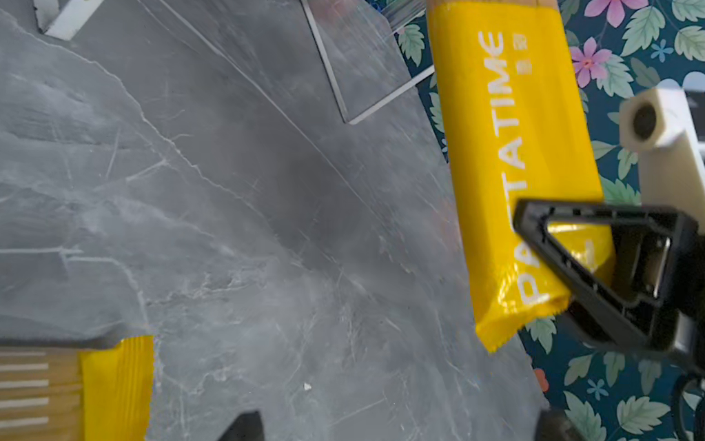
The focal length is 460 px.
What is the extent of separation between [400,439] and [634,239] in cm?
21.8

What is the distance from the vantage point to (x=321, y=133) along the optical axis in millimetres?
437

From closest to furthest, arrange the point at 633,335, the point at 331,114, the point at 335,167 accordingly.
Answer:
the point at 633,335 → the point at 335,167 → the point at 331,114

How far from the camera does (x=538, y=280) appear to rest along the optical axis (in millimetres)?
209

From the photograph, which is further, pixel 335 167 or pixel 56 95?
pixel 335 167

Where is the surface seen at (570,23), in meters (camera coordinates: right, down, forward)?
(0.348, -0.294, 0.674)

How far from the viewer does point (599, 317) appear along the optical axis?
0.688 feet

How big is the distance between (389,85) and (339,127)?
212mm

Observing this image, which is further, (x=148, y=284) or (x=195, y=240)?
(x=195, y=240)

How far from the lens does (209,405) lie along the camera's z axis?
0.243 metres

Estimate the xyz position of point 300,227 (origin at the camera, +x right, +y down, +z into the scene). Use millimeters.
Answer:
(-37, 3, 353)

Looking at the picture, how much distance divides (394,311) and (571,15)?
555 mm

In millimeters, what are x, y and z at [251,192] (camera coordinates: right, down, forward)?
(-67, -20, 326)

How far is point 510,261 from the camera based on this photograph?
207 millimetres

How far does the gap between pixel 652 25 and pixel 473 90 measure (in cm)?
58.3

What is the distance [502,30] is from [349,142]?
26.0cm

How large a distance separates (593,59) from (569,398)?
485 millimetres

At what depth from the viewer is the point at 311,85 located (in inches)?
18.06

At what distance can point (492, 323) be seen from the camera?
207 mm

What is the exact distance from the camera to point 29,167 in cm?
21.8

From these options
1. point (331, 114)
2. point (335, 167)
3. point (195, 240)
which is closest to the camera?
point (195, 240)

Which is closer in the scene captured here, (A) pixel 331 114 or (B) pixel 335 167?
(B) pixel 335 167

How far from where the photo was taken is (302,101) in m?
0.431
